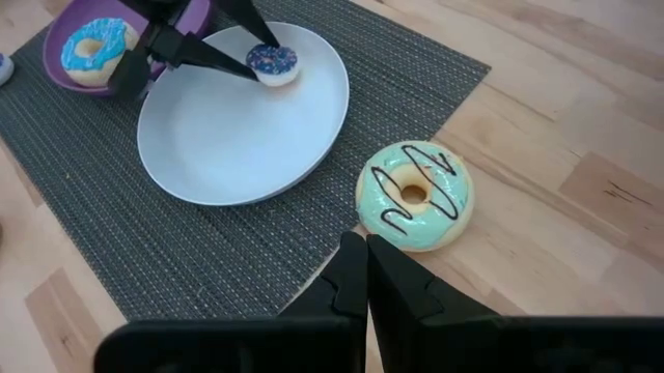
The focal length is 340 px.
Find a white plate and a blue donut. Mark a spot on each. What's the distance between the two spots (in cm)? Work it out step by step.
White plate: pixel (236, 135), depth ≈ 31.1 cm
Blue donut: pixel (105, 30), depth ≈ 35.7 cm
Offset across the image ≈ 19.4 cm
Depth offset = 35.7 - 31.1 = 4.6 cm
Total distance = √(offset across the image² + depth offset²) = √(19.4² + 4.6²) = 19.9 cm
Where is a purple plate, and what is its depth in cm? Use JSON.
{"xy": [63, 29], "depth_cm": 39.6}
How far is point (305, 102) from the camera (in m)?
0.31
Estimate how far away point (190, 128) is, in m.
0.32
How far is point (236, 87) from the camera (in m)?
0.33
